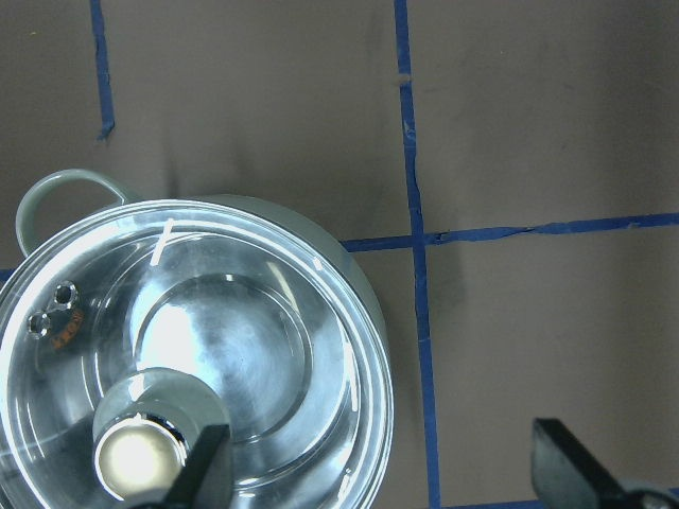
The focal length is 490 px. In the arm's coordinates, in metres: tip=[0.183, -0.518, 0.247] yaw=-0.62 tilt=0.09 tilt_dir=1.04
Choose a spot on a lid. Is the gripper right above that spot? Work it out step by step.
Lid: at (196, 288)
Going straight down, the gripper lands at: (365, 351)
Error right in the picture ≈ -0.122 m
Error up in the picture ≈ 0.030 m
Picture right, in the arm's axes = (cos(yaw), sin(yaw)) = (cos(-0.62), sin(-0.62)) = (0.814, -0.581)
Picture up, in the arm's axes = (-sin(yaw), cos(yaw)) = (0.581, 0.814)
Move = error right × picture right + error up × picture up = -0.122 × (0.814, -0.581) + 0.030 × (0.581, 0.814) = (-0.082, 0.095) m
Target = tip + move = (0.183, -0.518) + (-0.082, 0.095) = (0.101, -0.423) m
Distance to move = √((-0.082)² + 0.095²) = 0.125 m
Lined up (within 0.02 m)? 0.125 ≥ 0.02, so no
